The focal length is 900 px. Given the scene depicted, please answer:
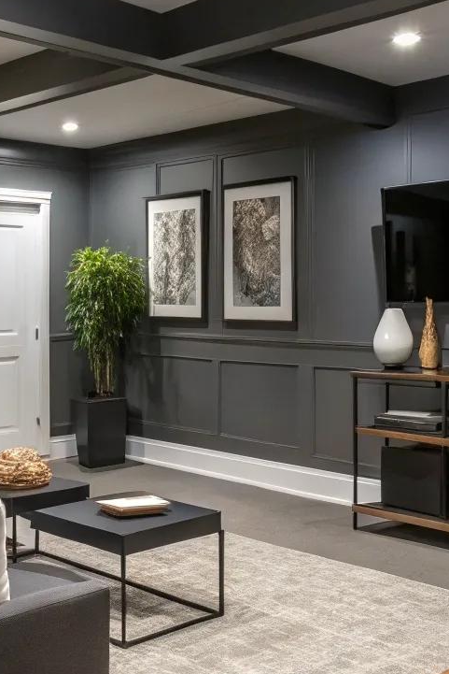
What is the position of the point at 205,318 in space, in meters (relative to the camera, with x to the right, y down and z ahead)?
(-0.14, -0.14, 6.67)

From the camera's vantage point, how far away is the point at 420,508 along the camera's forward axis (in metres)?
4.89

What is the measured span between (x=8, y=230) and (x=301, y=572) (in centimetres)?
383

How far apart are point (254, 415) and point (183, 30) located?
10.3 feet

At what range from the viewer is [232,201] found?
20.9ft

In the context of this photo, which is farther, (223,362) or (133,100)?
(223,362)

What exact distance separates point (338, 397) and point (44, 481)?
2.42 m

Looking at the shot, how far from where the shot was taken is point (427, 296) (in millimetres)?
5206

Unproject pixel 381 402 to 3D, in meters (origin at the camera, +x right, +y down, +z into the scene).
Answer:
(0.94, 0.39, 5.57)

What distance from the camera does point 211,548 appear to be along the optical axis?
4.66m

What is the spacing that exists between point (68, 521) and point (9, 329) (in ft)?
12.2

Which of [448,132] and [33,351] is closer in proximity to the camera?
[448,132]

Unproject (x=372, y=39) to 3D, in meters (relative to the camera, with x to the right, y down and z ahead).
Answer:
(0.71, -1.42, 4.38)

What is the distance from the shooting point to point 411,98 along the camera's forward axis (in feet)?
17.6

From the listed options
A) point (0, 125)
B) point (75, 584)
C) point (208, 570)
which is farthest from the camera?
point (0, 125)

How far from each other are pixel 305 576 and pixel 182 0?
2.61 meters

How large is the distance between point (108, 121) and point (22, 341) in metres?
1.90

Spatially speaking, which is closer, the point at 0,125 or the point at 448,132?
the point at 448,132

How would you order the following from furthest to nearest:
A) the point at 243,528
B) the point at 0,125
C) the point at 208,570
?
the point at 0,125 > the point at 243,528 > the point at 208,570

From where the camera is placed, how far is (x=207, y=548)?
4.66m

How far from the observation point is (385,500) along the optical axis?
5.07m

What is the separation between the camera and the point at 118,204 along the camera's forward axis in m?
7.27

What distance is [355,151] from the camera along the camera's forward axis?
566cm
